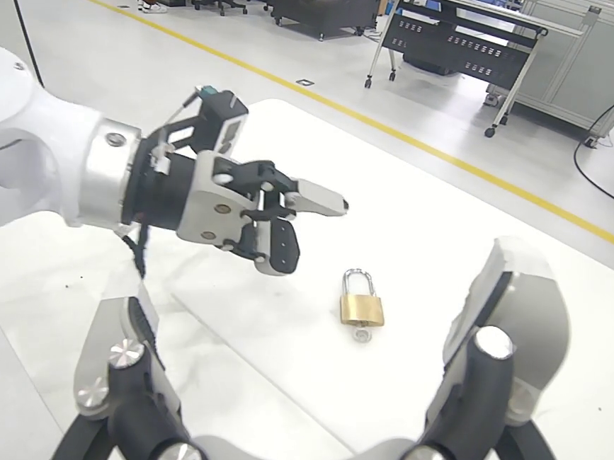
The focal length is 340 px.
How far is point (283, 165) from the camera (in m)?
0.560
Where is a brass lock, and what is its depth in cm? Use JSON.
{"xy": [362, 311], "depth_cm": 36.0}
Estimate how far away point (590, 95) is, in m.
2.349
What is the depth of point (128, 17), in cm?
347.1
